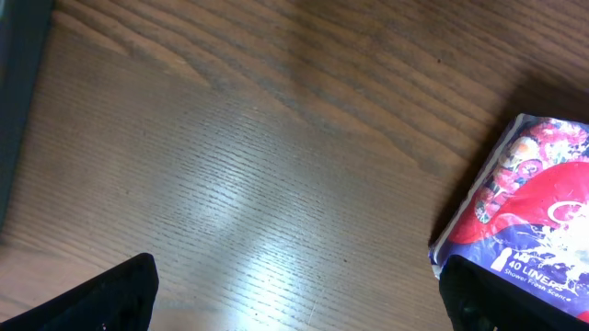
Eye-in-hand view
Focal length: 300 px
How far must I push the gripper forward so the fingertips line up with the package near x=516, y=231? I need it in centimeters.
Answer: 7.1
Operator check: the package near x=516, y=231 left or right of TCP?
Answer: right
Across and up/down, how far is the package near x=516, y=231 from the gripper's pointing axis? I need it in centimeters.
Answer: right: 13.2, down: 4.0
